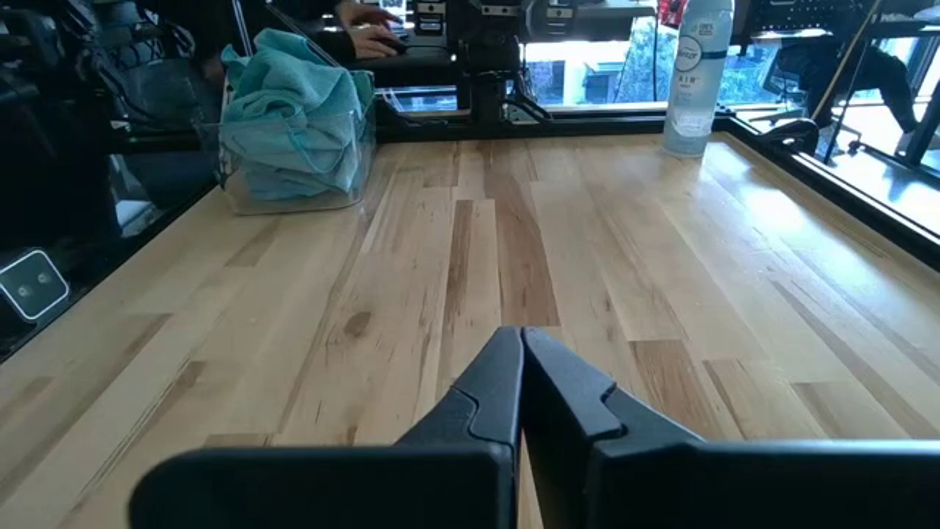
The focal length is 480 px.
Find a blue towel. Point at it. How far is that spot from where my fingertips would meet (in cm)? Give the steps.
Where the fingertips would meet: at (524, 346), depth ≈ 10.9 cm
Blue towel: at (291, 130), depth ≈ 47.0 cm
Forward = object depth - fingertip depth = 47.0 - 10.9 = 36.1 cm
Right of the fingertips ≈ -19.5 cm
Down from the fingertips ≈ -15.3 cm
Distance = √(forward² + right² + down²) = √(36.1² + (-19.5)² + (-15.3)²) = 43.8 cm
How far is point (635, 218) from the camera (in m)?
0.49
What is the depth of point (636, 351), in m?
0.33
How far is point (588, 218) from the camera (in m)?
0.50
